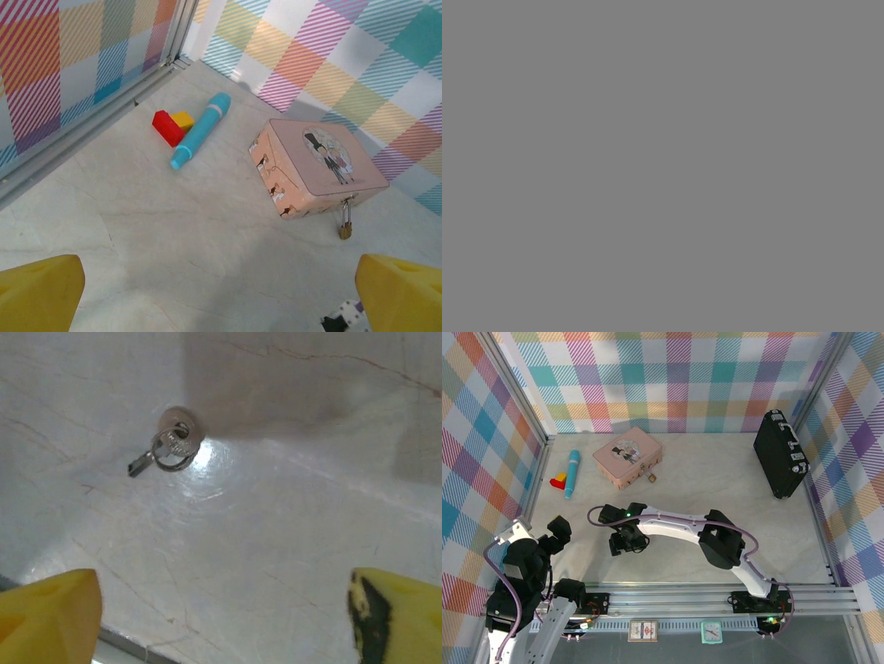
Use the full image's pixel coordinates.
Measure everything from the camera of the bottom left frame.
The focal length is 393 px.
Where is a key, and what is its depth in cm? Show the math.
Position in the image: (164, 447)
Edge pixels: (152, 438), (190, 463)
Apparent size = sqrt((190 - 152)^2 + (463 - 438)^2) = 45 px
Physical size ≈ 1.5 cm
Distance = focal length * physical size / apparent size = 393 * 1.5 / 45 = 13.1 cm
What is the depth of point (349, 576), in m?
0.134
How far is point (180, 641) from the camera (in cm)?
16.9
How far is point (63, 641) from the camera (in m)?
0.074
